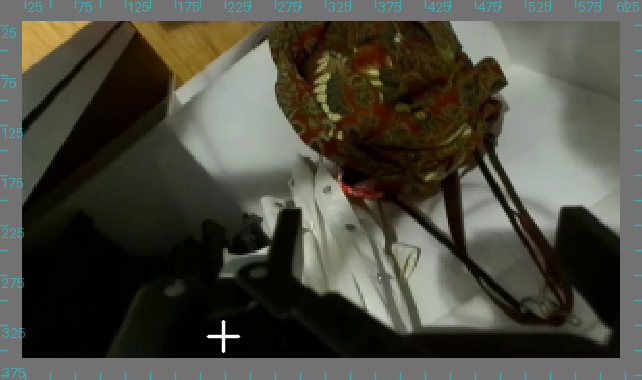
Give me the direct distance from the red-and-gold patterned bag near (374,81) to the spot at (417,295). The estimated distance from the spot at (417,295) to the red-and-gold patterned bag near (374,81) is 344 mm.
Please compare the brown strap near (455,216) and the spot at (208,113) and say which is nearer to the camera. Between the brown strap near (455,216) and the spot at (208,113), the one more in the foreground is the brown strap near (455,216).
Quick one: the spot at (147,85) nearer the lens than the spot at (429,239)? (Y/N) N
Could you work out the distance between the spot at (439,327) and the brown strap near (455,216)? distance from the spot at (439,327) to the brown strap near (455,216) is roughly 200 mm
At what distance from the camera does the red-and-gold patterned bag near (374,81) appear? The camera sees the red-and-gold patterned bag near (374,81) at a depth of 724 mm.
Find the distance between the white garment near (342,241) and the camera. Seen from the camera, the white garment near (342,241) lies at a depth of 710 mm.
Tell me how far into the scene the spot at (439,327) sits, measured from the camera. From the viewpoint of this photo, the spot at (439,327) is 685 mm away.
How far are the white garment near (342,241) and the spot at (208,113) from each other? The white garment near (342,241) and the spot at (208,113) are 428 mm apart.
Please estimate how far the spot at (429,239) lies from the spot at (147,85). The Euclidean distance from the spot at (429,239) to the spot at (147,85) measures 868 mm.
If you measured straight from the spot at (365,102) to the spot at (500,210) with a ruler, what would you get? Taking depth into account, the spot at (365,102) and the spot at (500,210) are 285 mm apart.
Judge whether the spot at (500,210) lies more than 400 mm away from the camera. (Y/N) Y
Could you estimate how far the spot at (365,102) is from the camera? The camera sees the spot at (365,102) at a depth of 724 mm.
